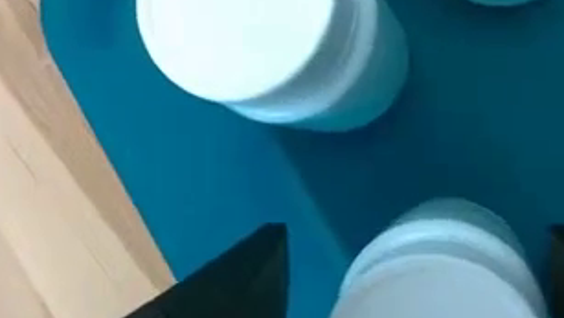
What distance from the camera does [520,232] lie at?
0.493 ft

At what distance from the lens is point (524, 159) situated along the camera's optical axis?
0.150 meters

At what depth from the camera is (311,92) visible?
105mm

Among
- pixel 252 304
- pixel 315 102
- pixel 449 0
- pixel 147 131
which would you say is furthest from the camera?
pixel 147 131

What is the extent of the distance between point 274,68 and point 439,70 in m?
0.077

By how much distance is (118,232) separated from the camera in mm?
188

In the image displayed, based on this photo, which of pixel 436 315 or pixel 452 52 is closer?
pixel 436 315

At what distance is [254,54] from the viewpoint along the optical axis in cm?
9.5

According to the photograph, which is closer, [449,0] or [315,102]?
[315,102]

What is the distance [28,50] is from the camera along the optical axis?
0.649ft

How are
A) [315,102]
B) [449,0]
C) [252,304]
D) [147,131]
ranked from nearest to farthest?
1. [252,304]
2. [315,102]
3. [449,0]
4. [147,131]

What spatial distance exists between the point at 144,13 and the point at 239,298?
0.166ft

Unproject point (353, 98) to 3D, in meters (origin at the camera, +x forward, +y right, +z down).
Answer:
(0.120, 0.015, -0.012)

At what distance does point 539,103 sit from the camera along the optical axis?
0.486 ft

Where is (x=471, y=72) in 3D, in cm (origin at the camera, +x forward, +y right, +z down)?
(15.4, 5.1, -2.3)

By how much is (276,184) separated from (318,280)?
0.029m

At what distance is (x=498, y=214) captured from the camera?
0.152 m

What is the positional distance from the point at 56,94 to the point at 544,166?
14.7cm

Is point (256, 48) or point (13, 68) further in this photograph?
point (13, 68)

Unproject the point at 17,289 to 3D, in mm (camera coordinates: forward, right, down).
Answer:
(200, -82, 41)

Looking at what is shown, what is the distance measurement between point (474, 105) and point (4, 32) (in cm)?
14.8

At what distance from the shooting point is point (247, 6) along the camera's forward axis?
9.5 cm

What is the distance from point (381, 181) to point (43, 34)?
0.113 meters
